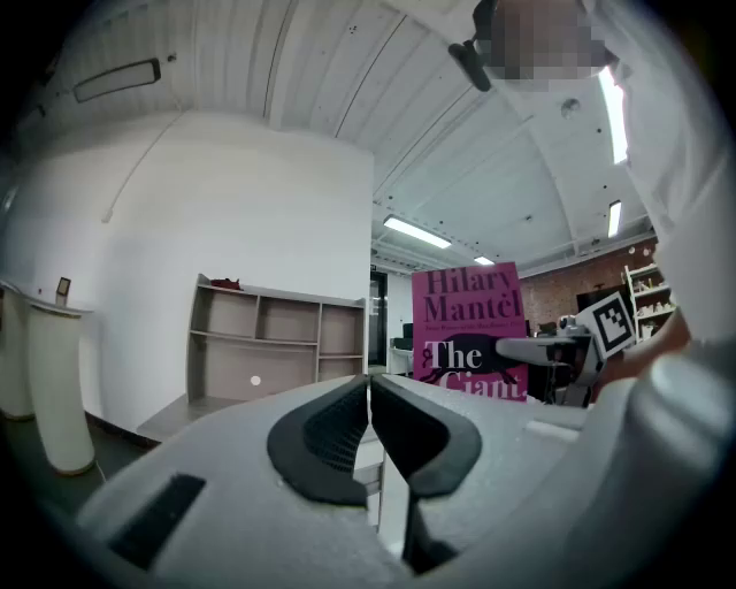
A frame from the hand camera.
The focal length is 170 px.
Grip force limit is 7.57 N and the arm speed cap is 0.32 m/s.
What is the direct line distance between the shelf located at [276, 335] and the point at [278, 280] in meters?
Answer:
I get 0.330 m.
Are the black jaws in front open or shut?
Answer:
Nearly shut at the tips
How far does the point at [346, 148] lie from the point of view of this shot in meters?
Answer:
It's roughly 1.460 m from the lens.
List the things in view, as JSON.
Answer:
["book", "gripper jaws", "second gripper", "square black-and-white marker", "shelving units", "white column", "ceiling lights", "person", "brick wall"]
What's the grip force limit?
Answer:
7.57 N
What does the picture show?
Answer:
A fisheye view past a gripper's black jaws shows a pink Hilary Mantel book held up by another gripper, in a white-walled room with shelves and a person at the upper right.
